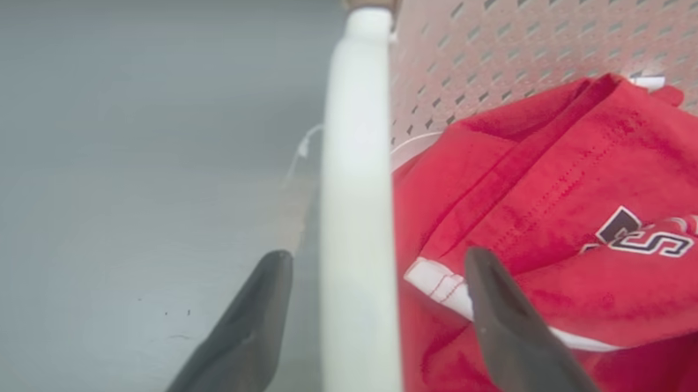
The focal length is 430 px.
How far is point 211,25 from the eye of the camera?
0.833 ft

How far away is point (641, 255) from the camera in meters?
0.146

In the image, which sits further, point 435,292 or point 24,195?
point 24,195

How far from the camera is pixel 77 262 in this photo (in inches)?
8.67

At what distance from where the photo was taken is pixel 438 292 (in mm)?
156

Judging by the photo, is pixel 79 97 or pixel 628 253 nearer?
pixel 628 253

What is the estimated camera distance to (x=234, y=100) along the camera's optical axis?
0.808 feet

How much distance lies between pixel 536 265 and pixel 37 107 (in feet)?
0.835

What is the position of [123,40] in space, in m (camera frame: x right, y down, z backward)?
(-0.121, -0.083, -0.247)

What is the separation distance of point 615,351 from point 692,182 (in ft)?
0.252

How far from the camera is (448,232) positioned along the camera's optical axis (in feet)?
0.555

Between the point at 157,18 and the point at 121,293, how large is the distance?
5.88 inches

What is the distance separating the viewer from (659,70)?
0.182m

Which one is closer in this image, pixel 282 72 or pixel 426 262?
pixel 426 262

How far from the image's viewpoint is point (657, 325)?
0.139 meters

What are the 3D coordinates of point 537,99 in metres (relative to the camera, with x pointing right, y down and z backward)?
(0.081, -0.042, -0.184)

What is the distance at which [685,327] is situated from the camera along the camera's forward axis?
0.445ft

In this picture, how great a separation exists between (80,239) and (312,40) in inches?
6.37

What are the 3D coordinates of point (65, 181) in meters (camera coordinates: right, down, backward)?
(-0.143, -0.007, -0.228)

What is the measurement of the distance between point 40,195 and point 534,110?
240 mm

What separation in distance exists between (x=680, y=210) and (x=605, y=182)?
0.033 m
